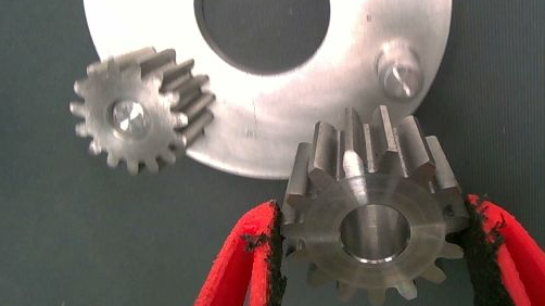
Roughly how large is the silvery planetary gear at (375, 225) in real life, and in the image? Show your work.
Physical size ≈ 4.4 cm
Edges: (332, 126), (408, 299)
Size in the image = √((408 - 332)² + (299 - 126)²) = 189 px
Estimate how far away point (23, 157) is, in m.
0.186
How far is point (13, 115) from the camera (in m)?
0.179
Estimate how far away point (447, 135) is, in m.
0.167
